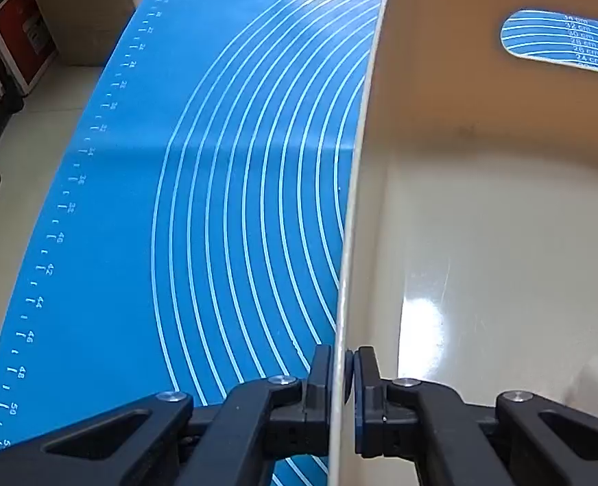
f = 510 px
the beige bin near 586,213 distance from viewpoint	25 cm.
the surface at 457,90 distance to camera	25 cm.
sensor-to-surface at 206,166 distance	28 cm.
the surface at 267,131 z distance from camera	29 cm.
the surface at 92,402 camera depth	22 cm.
